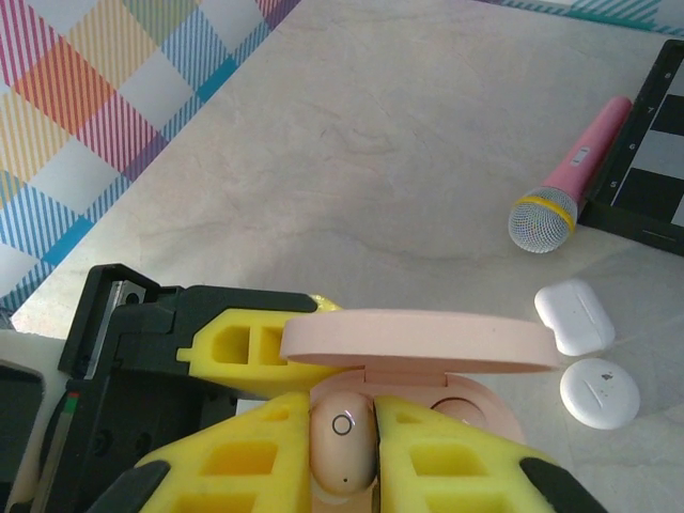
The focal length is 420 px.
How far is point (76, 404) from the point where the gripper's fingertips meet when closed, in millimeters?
72

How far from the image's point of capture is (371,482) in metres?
0.079

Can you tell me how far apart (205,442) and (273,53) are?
0.660 metres

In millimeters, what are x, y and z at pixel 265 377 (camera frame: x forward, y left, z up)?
(110, 19, -31)

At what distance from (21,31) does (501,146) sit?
0.558m

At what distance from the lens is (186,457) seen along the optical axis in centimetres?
6.4

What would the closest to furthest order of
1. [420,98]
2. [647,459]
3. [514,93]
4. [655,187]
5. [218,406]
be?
[218,406], [647,459], [655,187], [514,93], [420,98]

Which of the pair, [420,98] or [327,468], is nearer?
[327,468]

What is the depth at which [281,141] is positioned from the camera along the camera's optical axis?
1.780 feet

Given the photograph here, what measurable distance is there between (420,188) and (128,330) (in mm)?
371

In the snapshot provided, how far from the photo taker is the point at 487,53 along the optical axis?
19.39 inches

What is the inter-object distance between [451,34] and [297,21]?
9.93 inches

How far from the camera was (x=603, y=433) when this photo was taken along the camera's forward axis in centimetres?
30.3

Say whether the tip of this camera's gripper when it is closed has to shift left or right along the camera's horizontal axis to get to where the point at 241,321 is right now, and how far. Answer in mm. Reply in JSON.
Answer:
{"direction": "left", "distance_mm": 28}

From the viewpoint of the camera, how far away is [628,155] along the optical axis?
0.343 metres

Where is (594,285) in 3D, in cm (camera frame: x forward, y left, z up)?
(34.7, -21.5, -2.3)

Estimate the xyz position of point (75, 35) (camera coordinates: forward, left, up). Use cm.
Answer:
(52.2, 32.8, 27.9)

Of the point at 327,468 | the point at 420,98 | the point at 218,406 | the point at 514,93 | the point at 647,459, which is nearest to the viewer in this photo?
the point at 327,468

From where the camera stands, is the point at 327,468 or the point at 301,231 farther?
the point at 301,231

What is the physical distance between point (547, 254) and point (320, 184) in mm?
253

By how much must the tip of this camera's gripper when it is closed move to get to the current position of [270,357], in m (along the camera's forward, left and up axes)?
(0.021, 0.019, 0.008)

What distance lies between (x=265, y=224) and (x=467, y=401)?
0.413 m

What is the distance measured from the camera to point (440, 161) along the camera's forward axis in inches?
17.67

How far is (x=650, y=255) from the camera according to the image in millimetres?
343

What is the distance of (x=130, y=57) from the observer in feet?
1.903

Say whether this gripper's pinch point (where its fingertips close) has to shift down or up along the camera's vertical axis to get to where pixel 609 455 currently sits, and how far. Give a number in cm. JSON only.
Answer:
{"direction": "down", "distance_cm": 10.6}

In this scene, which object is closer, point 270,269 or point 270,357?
point 270,357
